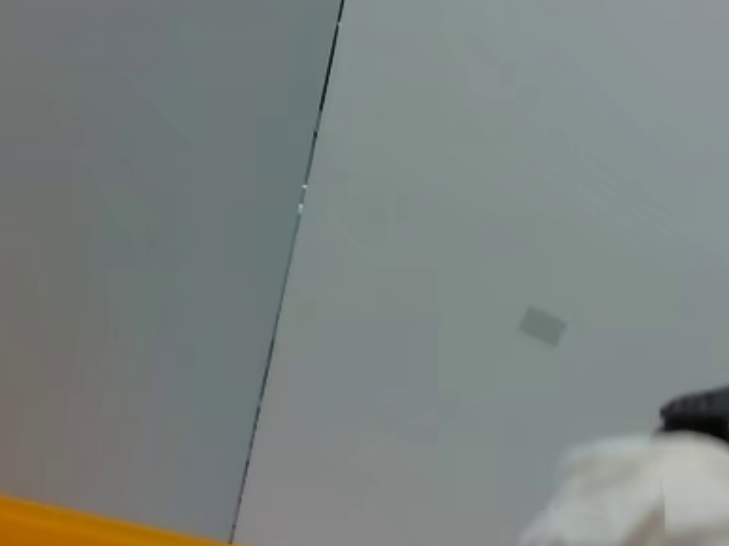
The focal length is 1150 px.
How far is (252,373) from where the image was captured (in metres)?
0.867

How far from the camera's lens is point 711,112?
850 millimetres

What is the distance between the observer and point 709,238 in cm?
84.4

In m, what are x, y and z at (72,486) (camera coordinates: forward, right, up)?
(0.671, -0.171, -0.125)

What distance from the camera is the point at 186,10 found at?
693 millimetres

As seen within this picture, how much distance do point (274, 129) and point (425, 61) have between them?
0.140 metres

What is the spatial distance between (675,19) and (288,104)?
291 millimetres

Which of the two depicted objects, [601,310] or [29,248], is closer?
[29,248]

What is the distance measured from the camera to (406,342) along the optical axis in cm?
87.7

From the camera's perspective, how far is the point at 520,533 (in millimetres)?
849

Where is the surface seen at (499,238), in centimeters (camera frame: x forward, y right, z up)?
(87.1, 10.1, 2.6)

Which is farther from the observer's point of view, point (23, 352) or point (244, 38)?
point (244, 38)

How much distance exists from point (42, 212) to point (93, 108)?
67 millimetres

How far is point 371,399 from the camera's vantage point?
878 millimetres

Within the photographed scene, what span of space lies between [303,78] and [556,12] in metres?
0.198

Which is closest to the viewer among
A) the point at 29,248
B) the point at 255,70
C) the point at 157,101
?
the point at 29,248

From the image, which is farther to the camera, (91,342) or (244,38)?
(244,38)

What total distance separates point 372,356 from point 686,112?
0.292 m

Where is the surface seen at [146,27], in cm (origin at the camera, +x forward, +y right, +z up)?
(65.7, -12.6, 14.2)

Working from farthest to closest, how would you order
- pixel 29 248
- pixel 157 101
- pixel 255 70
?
pixel 255 70 > pixel 157 101 > pixel 29 248

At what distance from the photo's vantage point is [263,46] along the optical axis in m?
0.792

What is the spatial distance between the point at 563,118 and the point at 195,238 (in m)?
0.301

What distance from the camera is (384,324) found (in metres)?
0.881
